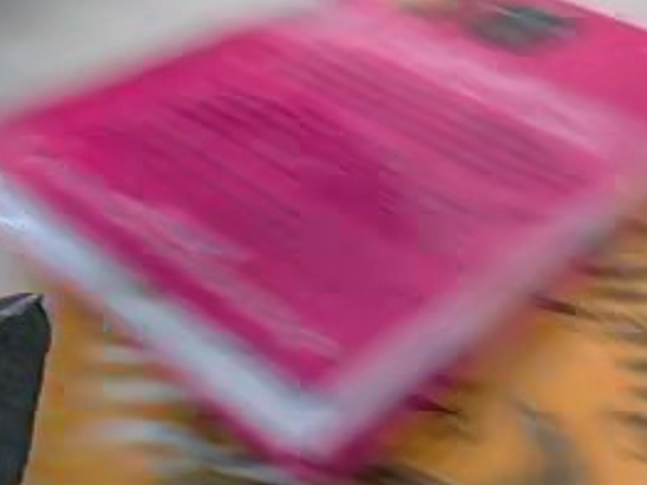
The Euclidean distance from the spot at column 237, row 163 to the book at column 350, row 178 measures 3.5 centimetres.
A straight line from the spot at column 380, row 476 to the spot at column 385, row 45 would be 16.4 centimetres long.
The spot at column 574, row 225 is at a depth of 28.1 centimetres.
